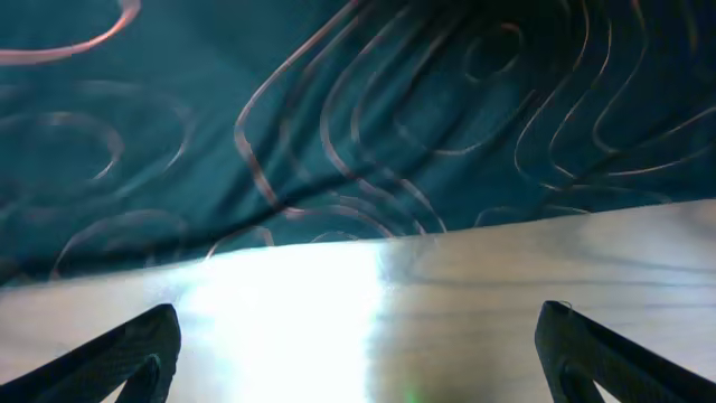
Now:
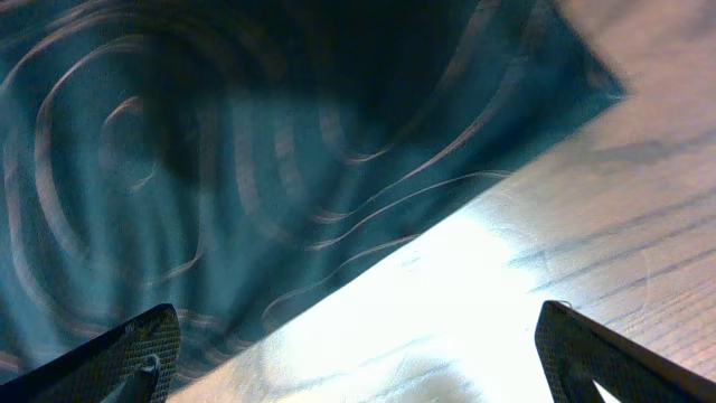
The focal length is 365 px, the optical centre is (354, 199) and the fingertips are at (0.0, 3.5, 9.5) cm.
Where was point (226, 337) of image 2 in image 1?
[436, 218]
